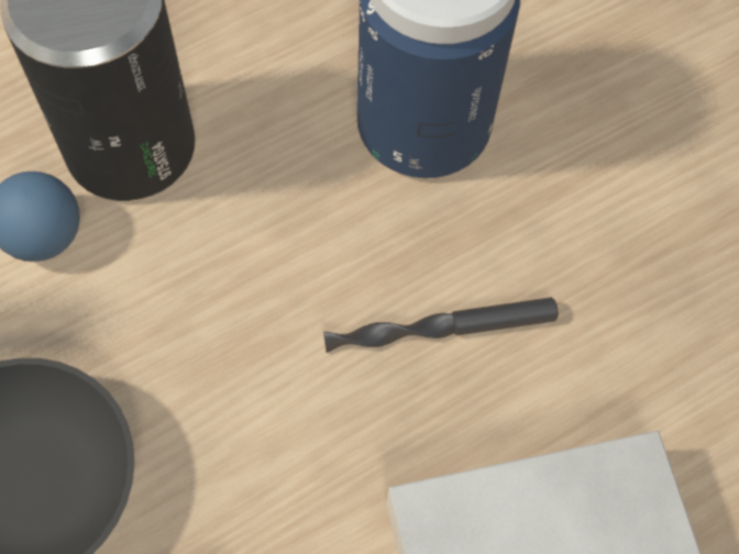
Question: What is the distance between the camera and the ball near <32, 215>, in cm? Return JSON.
Answer: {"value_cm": 49.9}

Question: What is the distance between the camera and the can near <107, 90>, in cm? Return JSON.
Answer: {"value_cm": 45.8}

Question: What is the distance between the camera and the spot at <98, 542>, in cm? Return JSON.
Answer: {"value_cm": 45.2}

Question: What is the distance between the camera and the bowl near <15, 463>, in cm? Return JSON.
Answer: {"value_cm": 48.9}

Question: What is the distance between the camera and the spot at <353, 36>, in cm? Return JSON.
Answer: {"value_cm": 59.2}

